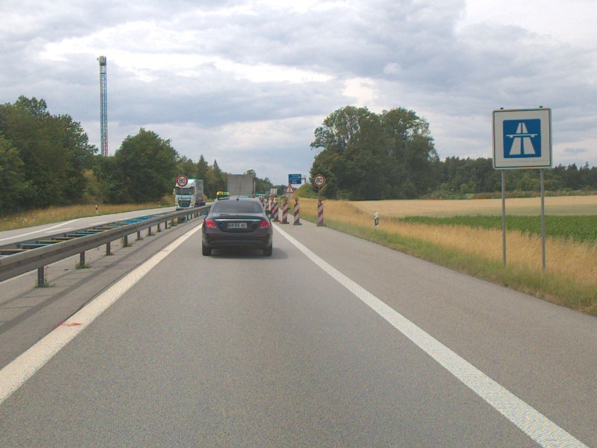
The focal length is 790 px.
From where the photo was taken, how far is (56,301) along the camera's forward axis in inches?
444

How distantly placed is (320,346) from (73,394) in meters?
2.93

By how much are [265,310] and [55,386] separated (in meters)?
4.54

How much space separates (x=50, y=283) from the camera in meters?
13.8

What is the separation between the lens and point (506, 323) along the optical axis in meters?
9.69

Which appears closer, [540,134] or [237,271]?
[237,271]

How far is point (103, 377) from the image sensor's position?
6.45 m

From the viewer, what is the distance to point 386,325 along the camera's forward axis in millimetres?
9507

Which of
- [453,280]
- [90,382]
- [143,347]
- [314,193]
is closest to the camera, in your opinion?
[90,382]

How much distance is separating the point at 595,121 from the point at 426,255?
5.31 m

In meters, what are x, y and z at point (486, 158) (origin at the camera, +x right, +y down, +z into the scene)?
(4.19, -1.40, 17.82)

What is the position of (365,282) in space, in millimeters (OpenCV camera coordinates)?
(1180, 986, 14178)

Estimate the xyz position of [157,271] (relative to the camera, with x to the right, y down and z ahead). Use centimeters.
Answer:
(-280, 90, 1556)

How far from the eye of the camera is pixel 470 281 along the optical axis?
47.8 ft

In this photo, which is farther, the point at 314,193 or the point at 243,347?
the point at 314,193

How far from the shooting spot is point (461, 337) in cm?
864

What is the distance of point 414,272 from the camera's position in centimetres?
1619

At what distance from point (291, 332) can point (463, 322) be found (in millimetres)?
2210

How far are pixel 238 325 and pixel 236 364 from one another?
2.13 meters

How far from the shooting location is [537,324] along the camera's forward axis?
969 cm

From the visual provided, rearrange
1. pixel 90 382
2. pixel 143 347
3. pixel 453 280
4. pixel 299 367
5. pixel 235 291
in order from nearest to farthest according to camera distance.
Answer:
pixel 90 382, pixel 299 367, pixel 143 347, pixel 235 291, pixel 453 280

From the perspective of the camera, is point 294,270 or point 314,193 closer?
point 294,270

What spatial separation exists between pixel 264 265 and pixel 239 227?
1.83 metres
